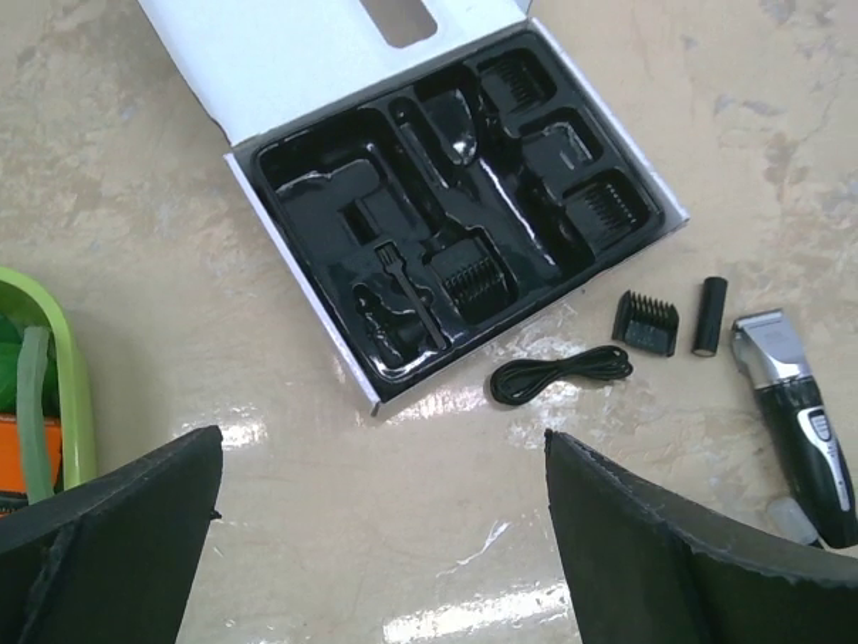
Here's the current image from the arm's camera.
Would the slim hair clipper mostly fit inside a crop of the image's left half?
Options: no | yes
no

Which side should I shove the slim hair clipper from, left or right, so it slides out of the frame across the closer side edge?
Options: left | right
left

